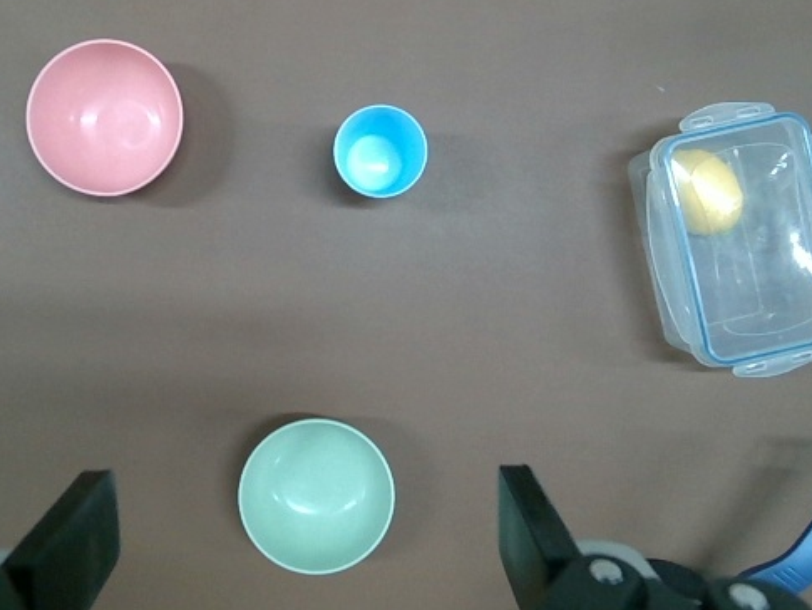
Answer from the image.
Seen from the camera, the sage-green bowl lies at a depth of 0.601 metres.
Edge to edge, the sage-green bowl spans 0.137 metres.
